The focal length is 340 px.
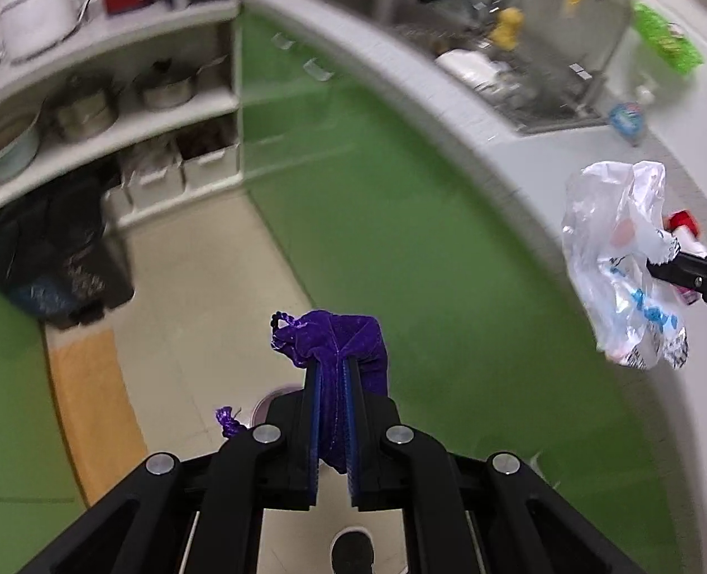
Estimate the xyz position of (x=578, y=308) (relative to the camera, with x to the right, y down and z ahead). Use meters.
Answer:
(0.214, 0.021, 0.274)

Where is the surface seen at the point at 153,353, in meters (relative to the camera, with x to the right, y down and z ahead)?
(-0.618, 0.210, 0.923)

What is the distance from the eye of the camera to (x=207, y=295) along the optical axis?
1.06 meters

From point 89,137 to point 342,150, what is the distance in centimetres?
86.3

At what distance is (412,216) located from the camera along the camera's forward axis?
46.2 cm

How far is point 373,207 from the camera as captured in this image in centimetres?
54.3

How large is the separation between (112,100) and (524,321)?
4.076ft

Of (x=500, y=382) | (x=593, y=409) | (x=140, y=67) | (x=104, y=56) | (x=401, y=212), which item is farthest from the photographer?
(x=140, y=67)

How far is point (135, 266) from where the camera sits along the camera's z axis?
1.05 metres

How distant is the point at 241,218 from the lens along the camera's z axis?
123.3 cm

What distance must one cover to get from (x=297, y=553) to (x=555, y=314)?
0.90m

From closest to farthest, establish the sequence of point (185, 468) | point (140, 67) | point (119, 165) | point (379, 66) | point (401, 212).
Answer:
point (185, 468) → point (379, 66) → point (401, 212) → point (140, 67) → point (119, 165)

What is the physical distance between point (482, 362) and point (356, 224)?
0.33 m

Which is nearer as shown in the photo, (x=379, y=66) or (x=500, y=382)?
(x=379, y=66)

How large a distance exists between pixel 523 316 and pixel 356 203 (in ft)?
1.15

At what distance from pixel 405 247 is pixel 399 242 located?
16mm

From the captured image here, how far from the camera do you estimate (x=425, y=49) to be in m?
0.57

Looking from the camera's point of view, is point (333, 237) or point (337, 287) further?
point (337, 287)

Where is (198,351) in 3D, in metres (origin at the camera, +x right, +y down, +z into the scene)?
(-0.471, 0.200, 0.960)

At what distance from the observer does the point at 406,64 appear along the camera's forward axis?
38.8 cm

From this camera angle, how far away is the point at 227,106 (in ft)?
3.06

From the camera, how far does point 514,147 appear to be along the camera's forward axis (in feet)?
1.08

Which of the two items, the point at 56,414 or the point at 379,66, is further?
the point at 56,414
